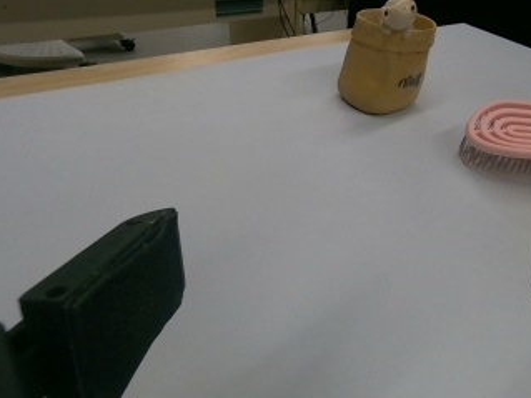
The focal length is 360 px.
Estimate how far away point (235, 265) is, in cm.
19.7
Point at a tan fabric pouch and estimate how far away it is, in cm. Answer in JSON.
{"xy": [382, 75], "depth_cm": 31.9}
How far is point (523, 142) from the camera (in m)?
0.275
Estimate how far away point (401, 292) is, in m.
0.195
